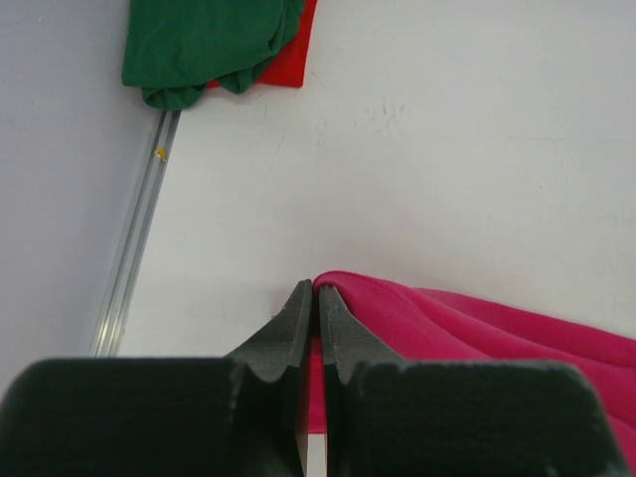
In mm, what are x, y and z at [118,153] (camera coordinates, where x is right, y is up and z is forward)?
(-264, 119, 506)

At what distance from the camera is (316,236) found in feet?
1.396

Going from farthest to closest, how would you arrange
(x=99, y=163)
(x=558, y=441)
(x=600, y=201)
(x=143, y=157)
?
(x=143, y=157), (x=99, y=163), (x=600, y=201), (x=558, y=441)

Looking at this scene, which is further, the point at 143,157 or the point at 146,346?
the point at 143,157

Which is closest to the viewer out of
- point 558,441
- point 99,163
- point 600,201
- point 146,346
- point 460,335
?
point 558,441

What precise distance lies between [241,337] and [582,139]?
0.413 m

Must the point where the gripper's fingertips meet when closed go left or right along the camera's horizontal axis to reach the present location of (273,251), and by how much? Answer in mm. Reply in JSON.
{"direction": "left", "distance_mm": 50}

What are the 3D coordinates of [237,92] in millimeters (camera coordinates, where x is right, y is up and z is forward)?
(-99, 180, 459)

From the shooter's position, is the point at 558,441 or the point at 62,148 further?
the point at 62,148

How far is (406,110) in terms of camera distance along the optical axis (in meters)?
0.449

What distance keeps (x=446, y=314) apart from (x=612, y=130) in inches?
10.81

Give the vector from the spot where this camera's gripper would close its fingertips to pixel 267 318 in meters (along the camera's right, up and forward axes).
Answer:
(-0.054, -0.060, 0.260)

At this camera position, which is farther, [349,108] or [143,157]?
[143,157]

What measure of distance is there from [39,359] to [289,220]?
313mm

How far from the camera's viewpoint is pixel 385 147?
1.447 feet

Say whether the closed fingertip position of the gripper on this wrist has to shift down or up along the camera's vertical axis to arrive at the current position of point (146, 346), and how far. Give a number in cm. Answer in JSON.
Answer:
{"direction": "down", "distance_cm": 9.4}

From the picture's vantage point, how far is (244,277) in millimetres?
427

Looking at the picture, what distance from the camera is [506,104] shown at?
1.409 feet

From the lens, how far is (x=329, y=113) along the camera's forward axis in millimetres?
466

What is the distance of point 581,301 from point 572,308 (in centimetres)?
1.1

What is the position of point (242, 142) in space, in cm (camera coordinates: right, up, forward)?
(-9.5, 12.5, 47.7)

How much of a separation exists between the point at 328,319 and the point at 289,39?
45.6 centimetres

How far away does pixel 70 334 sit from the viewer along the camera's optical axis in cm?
45.9

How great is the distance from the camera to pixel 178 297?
1.428 feet

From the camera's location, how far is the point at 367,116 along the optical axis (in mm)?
456

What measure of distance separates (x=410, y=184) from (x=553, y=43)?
236 millimetres

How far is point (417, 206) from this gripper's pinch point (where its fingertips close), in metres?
0.291
